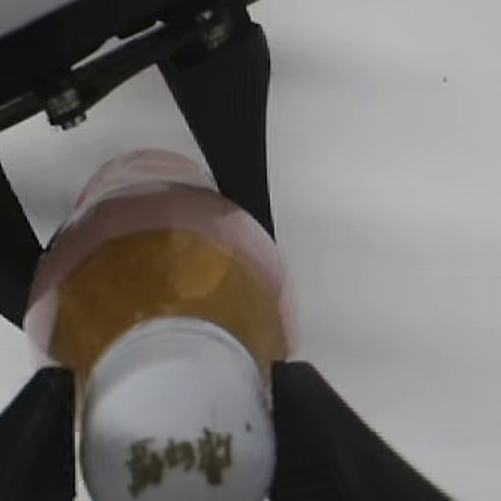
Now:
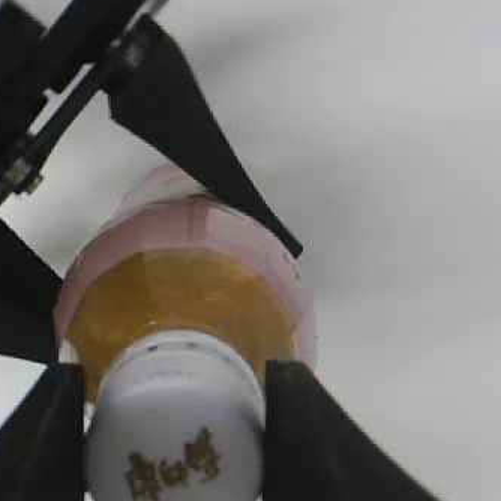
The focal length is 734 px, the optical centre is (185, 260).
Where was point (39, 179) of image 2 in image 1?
[82, 118]
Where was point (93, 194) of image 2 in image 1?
[71, 156]
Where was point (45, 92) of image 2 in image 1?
[112, 36]
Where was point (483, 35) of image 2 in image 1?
[484, 152]
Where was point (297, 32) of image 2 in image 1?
[323, 80]
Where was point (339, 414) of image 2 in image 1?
on the gripper
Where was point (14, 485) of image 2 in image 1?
on the gripper
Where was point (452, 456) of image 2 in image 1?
out of view
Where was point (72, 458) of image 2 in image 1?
on the gripper
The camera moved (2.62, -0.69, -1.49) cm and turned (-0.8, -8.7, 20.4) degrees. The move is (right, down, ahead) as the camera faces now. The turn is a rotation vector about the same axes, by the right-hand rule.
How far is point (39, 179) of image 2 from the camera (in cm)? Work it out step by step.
Match in image 1: (82, 118)
Lens distortion: small
Without the rotation = (82, 118) rotated by (0.8, 8.7, -20.4) degrees = (148, 134)
Disparity in x = 148 - 39 = 109 px
Pixels from centre = 148 - 185 = -37 px
Depth = (focal length · move right - pixels from centre · move ahead) / disparity = (734 · 2.62 - (-37) · (-1.49)) / 109 = (1923.08 - 55.13) / 109 = 1867.95 / 109 = 17.1 cm
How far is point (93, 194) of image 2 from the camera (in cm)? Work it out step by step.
Match in image 1: (71, 156)
Lens distortion: small
Without the rotation = (71, 156) rotated by (0.8, 8.7, -20.4) degrees = (151, 174)
Disparity in x = 151 - 93 = 58 px
Pixels from centre = 151 - 185 = -34 px
Depth = (focal length · move right - pixels from centre · move ahead) / disparity = (734 · 2.62 - (-34) · (-1.49)) / 58 = (1923.08 - 50.66) / 58 = 1872.42 / 58 = 32.3 cm
